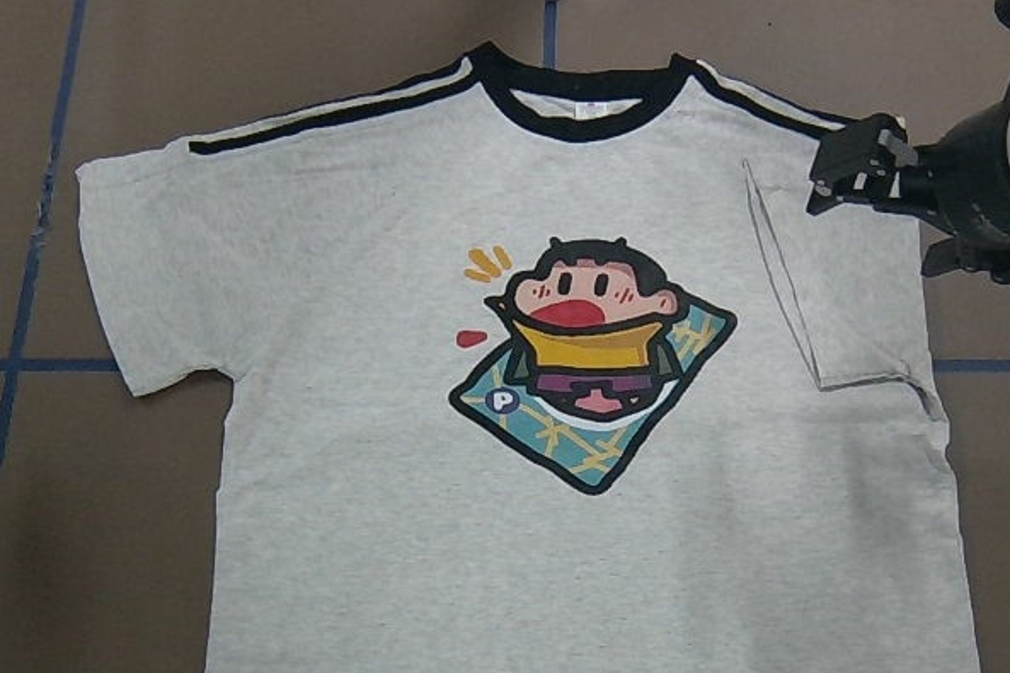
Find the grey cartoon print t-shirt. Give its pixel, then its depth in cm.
(576, 581), 83.3 cm
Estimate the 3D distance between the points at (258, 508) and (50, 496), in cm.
15.1
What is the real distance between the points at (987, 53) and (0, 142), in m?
0.82
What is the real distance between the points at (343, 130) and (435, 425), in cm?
28.3
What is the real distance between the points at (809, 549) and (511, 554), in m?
0.21
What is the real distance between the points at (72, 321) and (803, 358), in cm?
55.6
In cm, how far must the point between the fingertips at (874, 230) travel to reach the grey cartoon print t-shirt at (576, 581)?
30.8
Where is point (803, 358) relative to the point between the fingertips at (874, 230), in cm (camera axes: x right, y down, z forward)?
-2.3, 6.7, 12.5
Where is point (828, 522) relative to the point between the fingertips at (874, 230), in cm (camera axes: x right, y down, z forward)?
-1.3, 19.0, 8.0
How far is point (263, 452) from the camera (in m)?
0.87
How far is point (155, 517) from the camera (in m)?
0.85
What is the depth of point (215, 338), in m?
0.90
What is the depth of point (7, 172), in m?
0.95
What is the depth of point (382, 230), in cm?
93.6
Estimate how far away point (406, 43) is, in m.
1.01
